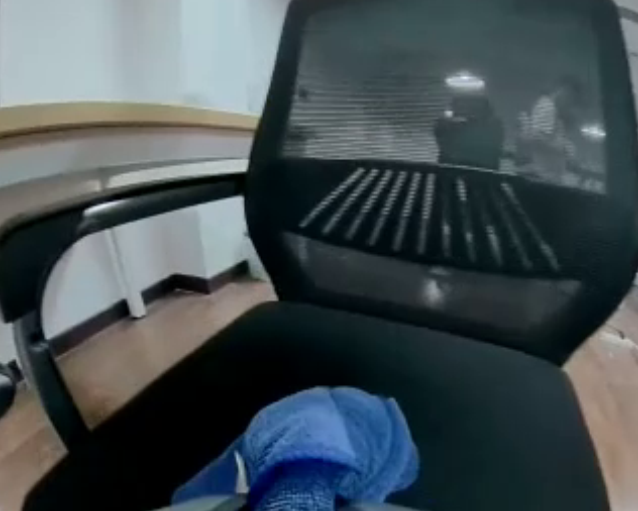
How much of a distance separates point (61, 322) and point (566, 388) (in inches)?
63.27

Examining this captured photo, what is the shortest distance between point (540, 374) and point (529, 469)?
0.162 meters

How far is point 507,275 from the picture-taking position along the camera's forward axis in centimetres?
34.2

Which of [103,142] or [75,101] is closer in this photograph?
[75,101]

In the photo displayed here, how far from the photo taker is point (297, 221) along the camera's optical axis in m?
0.430

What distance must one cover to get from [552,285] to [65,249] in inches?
19.57

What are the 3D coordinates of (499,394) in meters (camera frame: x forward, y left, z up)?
(0.294, -0.208, -0.144)

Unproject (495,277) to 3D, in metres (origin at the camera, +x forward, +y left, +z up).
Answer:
(0.351, -0.214, -0.018)

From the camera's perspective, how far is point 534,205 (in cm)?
31.8

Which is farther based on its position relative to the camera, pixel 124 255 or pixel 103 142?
pixel 124 255

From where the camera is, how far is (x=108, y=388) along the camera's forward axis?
33.92 inches

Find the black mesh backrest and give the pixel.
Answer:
(461,140)

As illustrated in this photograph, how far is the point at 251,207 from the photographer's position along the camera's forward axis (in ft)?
1.440

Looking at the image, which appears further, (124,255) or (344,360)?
(124,255)

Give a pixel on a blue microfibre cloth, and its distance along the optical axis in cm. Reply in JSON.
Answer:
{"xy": [303, 481], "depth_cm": 7.6}

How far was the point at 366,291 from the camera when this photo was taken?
0.445m

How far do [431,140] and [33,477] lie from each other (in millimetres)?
1160

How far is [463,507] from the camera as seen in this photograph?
171 millimetres

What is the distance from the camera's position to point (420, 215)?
0.383m
